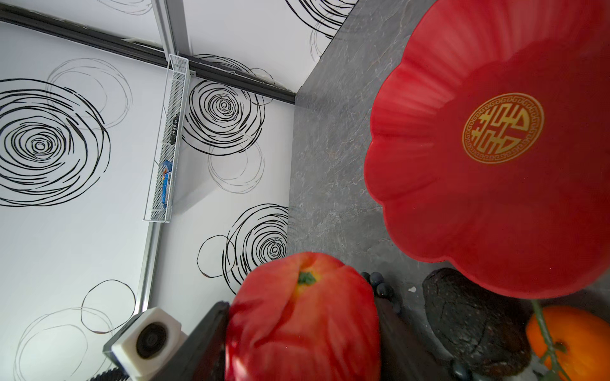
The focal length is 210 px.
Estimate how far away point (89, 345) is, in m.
0.537
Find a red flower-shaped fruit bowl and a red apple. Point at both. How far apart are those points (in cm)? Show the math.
Red flower-shaped fruit bowl: at (488, 162), depth ≈ 20.2 cm
Red apple: at (303, 327), depth ≈ 7.1 cm
Offset across the image ≈ 19.1 cm
Depth offset = 20.2 - 7.1 = 13.1 cm
Straight-line distance = sqrt(offset across the image^2 + depth offset^2) = sqrt(19.1^2 + 13.1^2) = 23.2 cm
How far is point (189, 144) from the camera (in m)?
0.695
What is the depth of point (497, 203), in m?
0.191
